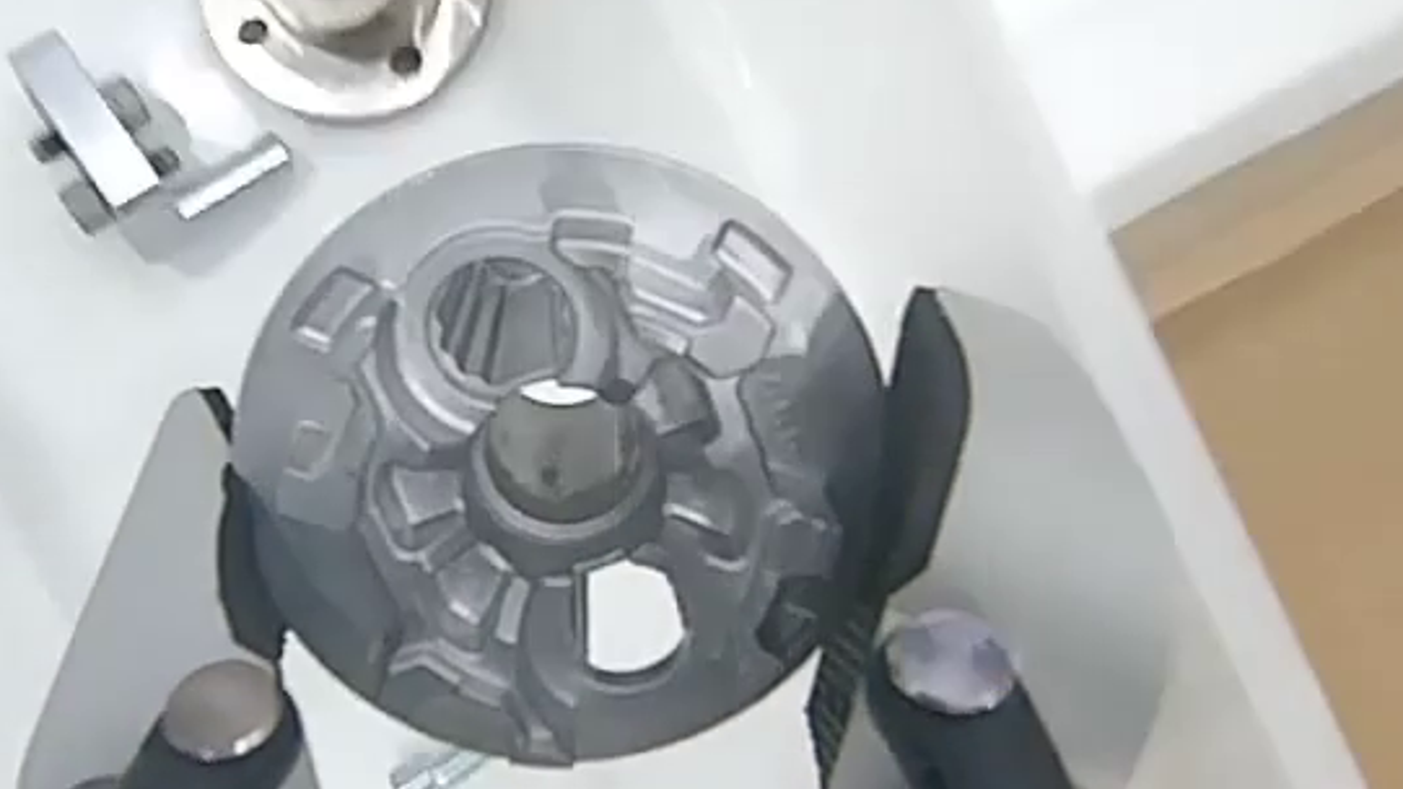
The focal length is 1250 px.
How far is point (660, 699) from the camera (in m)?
0.115
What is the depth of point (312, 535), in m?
0.113
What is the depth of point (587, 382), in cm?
11.1
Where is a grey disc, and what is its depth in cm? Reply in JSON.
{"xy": [558, 556], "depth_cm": 11.2}
